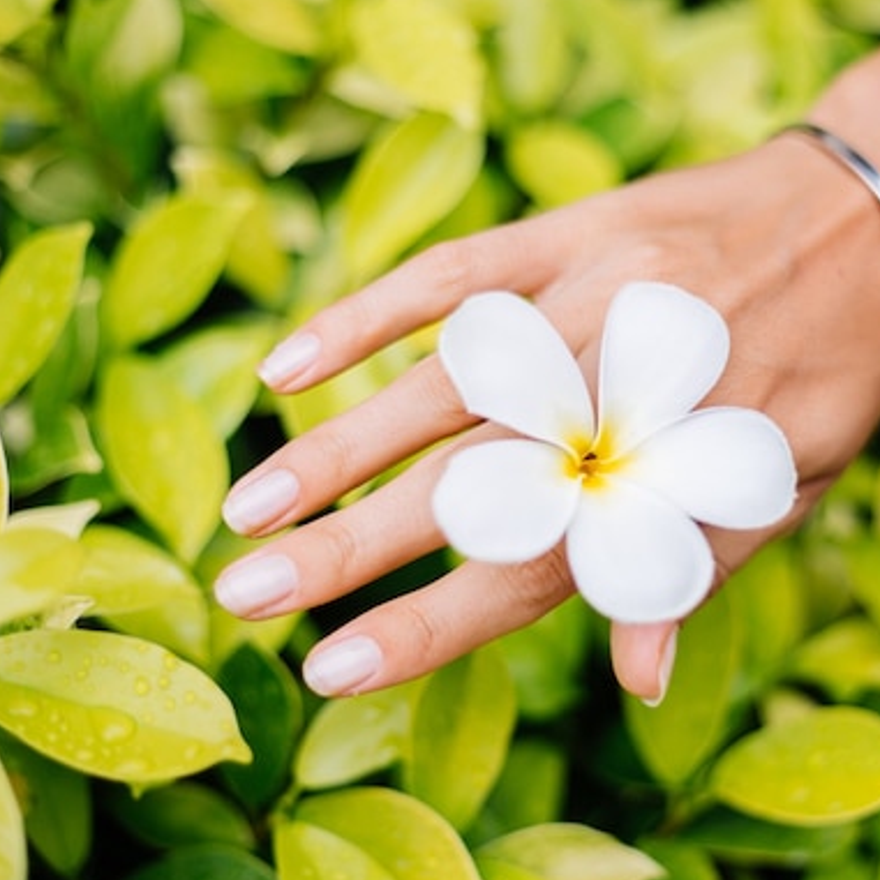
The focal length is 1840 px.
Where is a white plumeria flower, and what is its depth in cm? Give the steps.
Position in the image: (608, 449)
Opposite edges: (442, 361), (770, 523)
Size in the image = √((770 − 442)² + (523 − 361)²) = 366 px
True size ≈ 7.7 cm
Depth = focal length × true size / size in the image = 1840 × 7.7 / 366 = 38.7 cm
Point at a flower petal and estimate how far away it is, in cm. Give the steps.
Position in the image: (657, 359)
Opposite edges: (615, 451), (684, 292)
Size in the image = √((684 − 615)² + (451 − 292)²) = 173 px
True size ≈ 3.8 cm
Depth = focal length × true size / size in the image = 1840 × 3.8 / 173 = 40.4 cm
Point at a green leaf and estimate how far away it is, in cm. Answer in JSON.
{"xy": [102, 703], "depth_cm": 40.3}
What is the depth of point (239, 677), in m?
0.440
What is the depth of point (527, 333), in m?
0.393
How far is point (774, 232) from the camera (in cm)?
47.4
